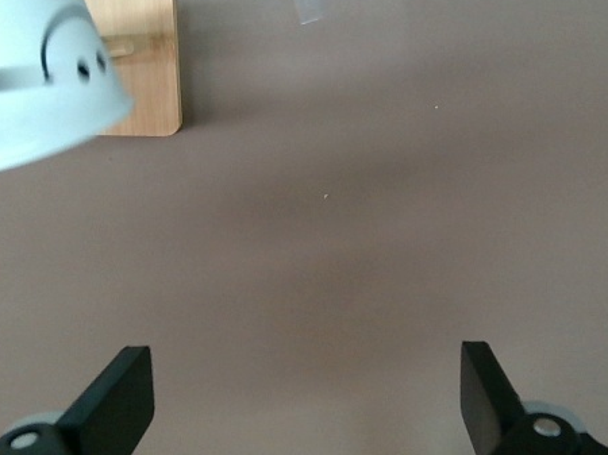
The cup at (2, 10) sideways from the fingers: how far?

left: 125 mm

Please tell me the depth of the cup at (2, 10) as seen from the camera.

205 mm

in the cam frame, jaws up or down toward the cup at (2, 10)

up

